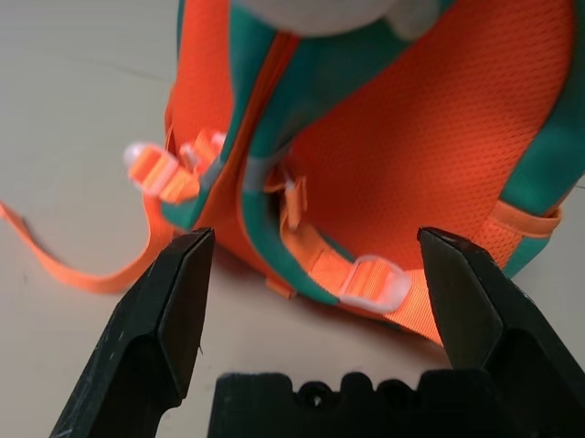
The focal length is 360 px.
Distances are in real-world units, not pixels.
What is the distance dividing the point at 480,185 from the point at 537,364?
0.482ft

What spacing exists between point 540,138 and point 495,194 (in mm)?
36

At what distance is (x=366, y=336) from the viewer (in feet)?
0.86

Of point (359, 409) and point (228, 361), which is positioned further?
point (228, 361)

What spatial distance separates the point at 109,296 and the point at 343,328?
0.549ft

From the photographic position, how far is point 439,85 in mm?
181

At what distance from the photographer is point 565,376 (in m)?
0.07

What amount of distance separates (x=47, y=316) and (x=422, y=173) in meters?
0.25

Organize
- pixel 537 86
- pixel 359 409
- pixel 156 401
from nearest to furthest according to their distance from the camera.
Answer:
1. pixel 359 409
2. pixel 156 401
3. pixel 537 86

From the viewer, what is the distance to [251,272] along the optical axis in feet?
0.94

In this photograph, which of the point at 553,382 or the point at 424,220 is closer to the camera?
the point at 553,382

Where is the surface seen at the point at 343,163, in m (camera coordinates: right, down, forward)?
(0.032, -0.030, 0.206)

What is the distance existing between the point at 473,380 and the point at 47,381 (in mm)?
230

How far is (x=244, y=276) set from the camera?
28.3 cm

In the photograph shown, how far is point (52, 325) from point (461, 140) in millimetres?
269

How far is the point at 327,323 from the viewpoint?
26.4cm

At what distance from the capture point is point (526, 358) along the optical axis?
7.8 centimetres

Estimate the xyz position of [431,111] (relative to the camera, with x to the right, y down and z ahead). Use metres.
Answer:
(0.075, -0.055, 0.187)

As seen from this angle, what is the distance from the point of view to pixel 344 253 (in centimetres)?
22.8

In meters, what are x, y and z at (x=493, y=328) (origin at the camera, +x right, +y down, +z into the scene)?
(0.047, 0.025, 0.082)

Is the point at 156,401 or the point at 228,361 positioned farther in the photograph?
the point at 228,361

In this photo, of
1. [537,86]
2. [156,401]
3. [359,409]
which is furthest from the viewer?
[537,86]

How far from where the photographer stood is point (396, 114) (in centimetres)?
19.0
